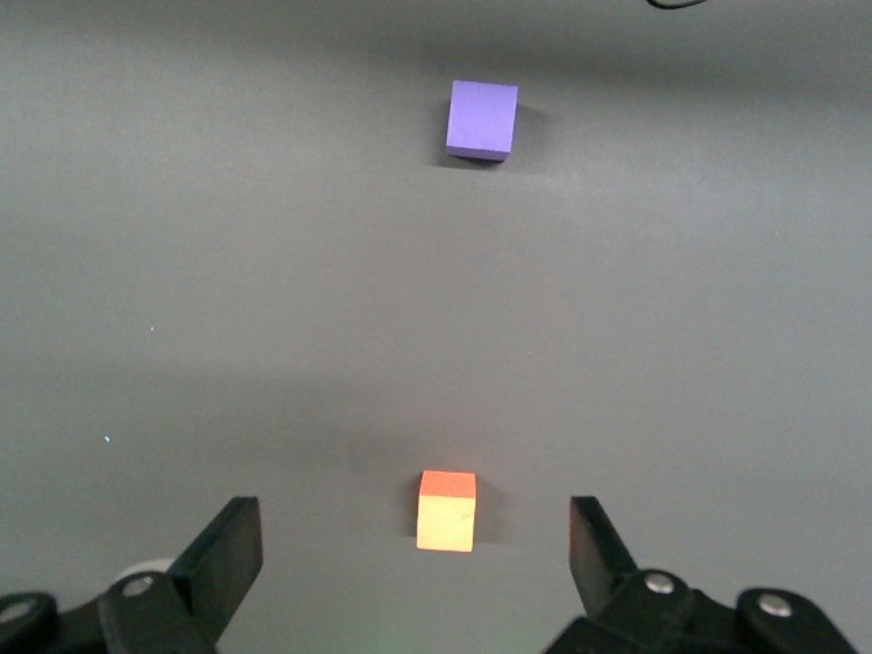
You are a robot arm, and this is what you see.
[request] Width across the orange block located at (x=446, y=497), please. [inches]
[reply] 2.3
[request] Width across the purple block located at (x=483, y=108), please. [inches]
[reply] 2.3
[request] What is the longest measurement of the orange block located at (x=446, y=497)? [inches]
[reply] 3.3
